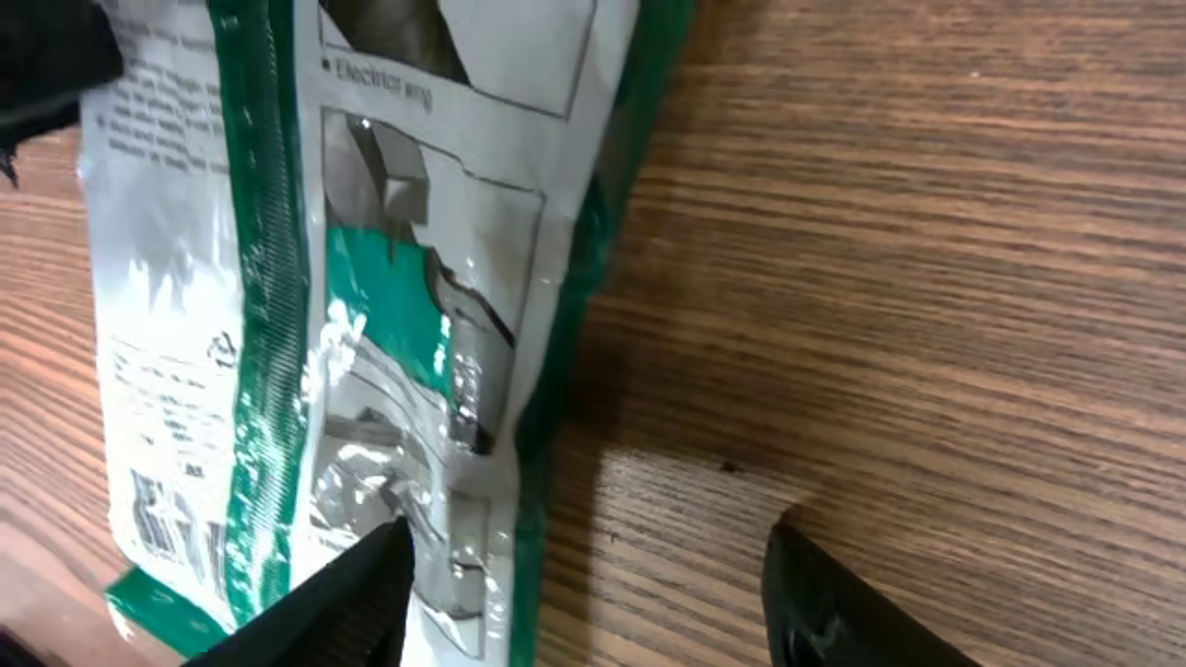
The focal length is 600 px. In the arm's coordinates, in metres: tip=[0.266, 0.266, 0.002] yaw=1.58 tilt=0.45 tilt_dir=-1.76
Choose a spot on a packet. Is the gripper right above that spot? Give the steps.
Packet: at (356, 184)
Going straight down, the gripper lands at: (623, 499)
Offset right in the picture ~ -0.038 m
Offset up in the picture ~ 0.055 m
Picture right, in the arm's axes = (cos(yaw), sin(yaw)) = (cos(1.58), sin(1.58)) = (-0.009, 1.000)
Picture up, in the arm's axes = (-sin(yaw), cos(yaw)) = (-1.000, -0.009)
Move = offset right * picture right + offset up * picture up = -0.038 * (-0.009, 1.000) + 0.055 * (-1.000, -0.009) = (-0.055, -0.038) m
New position = tip + move = (0.266, 0.266) + (-0.055, -0.038) = (0.211, 0.228) m
Distance to move = sqrt((-0.055)**2 + (-0.038)**2) = 0.067 m
Lined up (within 0.02 m)? 0.067 >= 0.02, so no
